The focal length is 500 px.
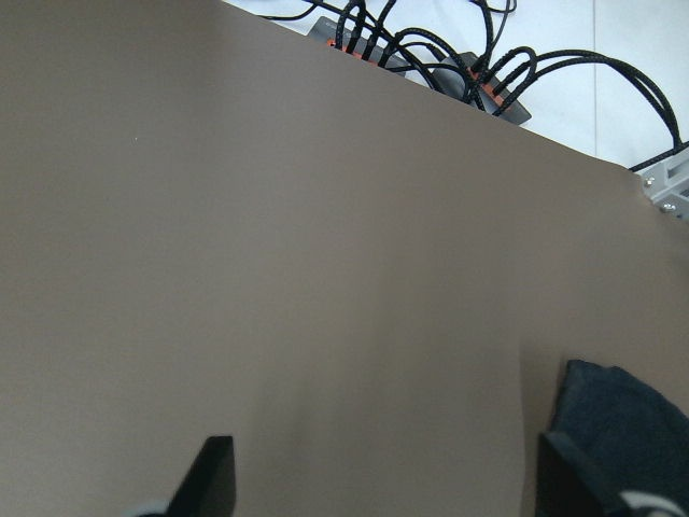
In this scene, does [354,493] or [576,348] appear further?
[576,348]

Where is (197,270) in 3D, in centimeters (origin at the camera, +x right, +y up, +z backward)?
(-8.0, -0.6, -27.4)

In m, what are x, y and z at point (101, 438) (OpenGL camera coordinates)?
(-0.110, -0.080, -0.226)

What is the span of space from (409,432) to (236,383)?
0.318ft

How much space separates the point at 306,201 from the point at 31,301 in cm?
15.6

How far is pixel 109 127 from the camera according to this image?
0.949 ft

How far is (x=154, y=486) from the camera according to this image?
0.733ft

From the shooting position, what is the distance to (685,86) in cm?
61.4

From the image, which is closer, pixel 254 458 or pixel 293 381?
pixel 254 458

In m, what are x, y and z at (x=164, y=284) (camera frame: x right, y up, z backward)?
(-0.095, -0.013, -0.265)

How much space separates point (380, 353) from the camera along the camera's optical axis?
0.944 feet

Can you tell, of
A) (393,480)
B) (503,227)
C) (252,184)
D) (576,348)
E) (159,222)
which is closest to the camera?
(393,480)

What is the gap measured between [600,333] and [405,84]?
0.23m

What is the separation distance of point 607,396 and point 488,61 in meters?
0.26

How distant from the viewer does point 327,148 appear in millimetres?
334

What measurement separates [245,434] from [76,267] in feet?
0.40

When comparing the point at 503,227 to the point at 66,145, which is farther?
the point at 503,227

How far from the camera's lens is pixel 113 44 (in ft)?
1.01

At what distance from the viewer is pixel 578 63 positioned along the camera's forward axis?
436mm

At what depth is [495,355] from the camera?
12.26 inches

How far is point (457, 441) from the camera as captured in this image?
10.97 inches

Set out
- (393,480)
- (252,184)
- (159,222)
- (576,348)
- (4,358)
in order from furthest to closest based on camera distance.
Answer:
(576,348)
(252,184)
(159,222)
(393,480)
(4,358)

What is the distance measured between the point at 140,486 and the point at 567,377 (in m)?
0.26
